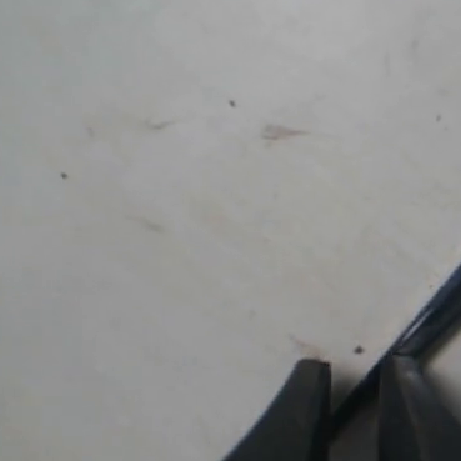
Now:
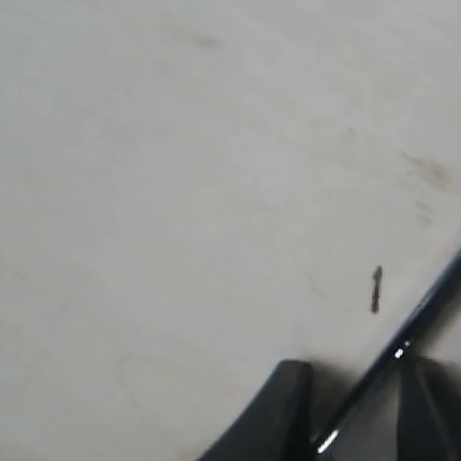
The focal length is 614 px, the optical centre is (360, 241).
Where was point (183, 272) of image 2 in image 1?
[102, 405]
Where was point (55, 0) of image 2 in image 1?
[45, 179]
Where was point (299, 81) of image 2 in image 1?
[218, 267]
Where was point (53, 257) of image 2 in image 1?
out of view
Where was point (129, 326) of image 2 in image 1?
[49, 446]
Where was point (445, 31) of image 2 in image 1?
[329, 250]
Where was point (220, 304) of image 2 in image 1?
[128, 438]
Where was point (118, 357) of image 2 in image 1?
out of view
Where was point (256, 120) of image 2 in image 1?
[181, 291]
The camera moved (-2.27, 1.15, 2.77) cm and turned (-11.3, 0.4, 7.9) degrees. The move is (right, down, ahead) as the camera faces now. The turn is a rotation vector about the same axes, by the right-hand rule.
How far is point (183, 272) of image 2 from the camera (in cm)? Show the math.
Same point in image 1: (102, 405)
Lens distortion: small
Without the rotation = (102, 405) rotated by (11.3, -0.4, -7.9) degrees = (123, 313)
Parallax in x = 123 − 183 = -60 px
Pixels from centre = 123 − 360 = -237 px
Depth = (focal length × move right − pixels from centre × move ahead) / parallax = (614 × (-2.27) − (-237) × 2.77) / (-60) = (-1393.78 − (-656.49)) / (-60) = -737.29 / (-60) = 12.3 cm
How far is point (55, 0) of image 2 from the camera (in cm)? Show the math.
Same point in image 1: (45, 179)
Lens distortion: small
Without the rotation = (45, 179) rotated by (11.3, -0.4, -7.9) degrees = (15, 99)
Parallax in y = 99 − 0 = 99 px
Pixels from centre = 99 − 241 = -142 px
Depth = (focal length × move down − pixels from centre × move ahead) / parallax = (614 × 1.15 − (-142) × 2.77) / 99 = (706.1 − (-393.34)) / 99 = 1099.44 / 99 = 11.1 cm
